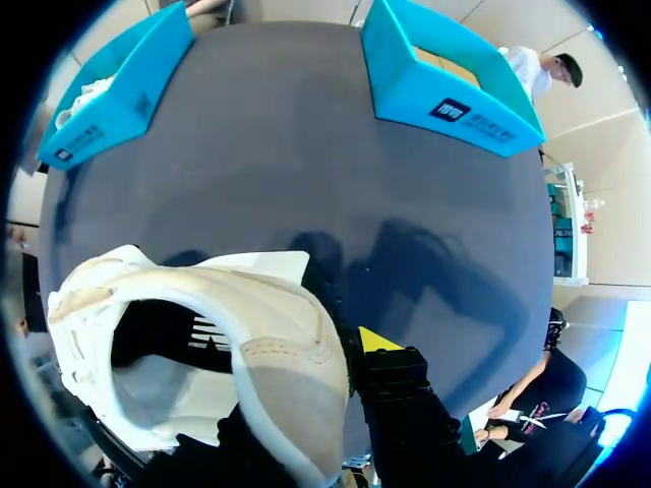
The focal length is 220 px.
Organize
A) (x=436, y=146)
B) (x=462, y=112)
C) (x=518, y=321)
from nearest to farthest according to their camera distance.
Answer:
(x=462, y=112) → (x=436, y=146) → (x=518, y=321)

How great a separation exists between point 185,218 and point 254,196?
0.107m

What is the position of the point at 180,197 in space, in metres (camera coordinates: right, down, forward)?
(-0.226, -0.074, 0.236)

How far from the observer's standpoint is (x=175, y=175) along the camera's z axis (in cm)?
23.3

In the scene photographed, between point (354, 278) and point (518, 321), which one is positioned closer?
point (354, 278)

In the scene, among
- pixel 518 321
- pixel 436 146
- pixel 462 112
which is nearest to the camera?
pixel 462 112

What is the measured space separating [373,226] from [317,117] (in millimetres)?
188

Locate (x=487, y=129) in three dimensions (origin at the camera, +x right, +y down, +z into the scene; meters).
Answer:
(0.277, -0.226, 0.282)

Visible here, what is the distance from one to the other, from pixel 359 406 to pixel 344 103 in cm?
50.1

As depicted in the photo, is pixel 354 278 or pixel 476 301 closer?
pixel 354 278

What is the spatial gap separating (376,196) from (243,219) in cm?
18.7

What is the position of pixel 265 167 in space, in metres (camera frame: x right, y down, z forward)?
(-0.101, -0.113, 0.264)

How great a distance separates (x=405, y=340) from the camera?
12.03 inches

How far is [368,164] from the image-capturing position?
297 millimetres

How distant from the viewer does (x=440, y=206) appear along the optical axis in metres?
0.324

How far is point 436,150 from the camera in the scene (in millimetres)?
327

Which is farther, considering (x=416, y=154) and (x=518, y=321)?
(x=518, y=321)

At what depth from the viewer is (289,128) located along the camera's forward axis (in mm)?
271

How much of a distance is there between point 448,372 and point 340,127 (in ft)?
1.559

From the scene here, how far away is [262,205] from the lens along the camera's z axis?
26.4 centimetres

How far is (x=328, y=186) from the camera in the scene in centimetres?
28.3

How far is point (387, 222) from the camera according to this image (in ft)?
0.988

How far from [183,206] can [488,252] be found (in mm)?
530
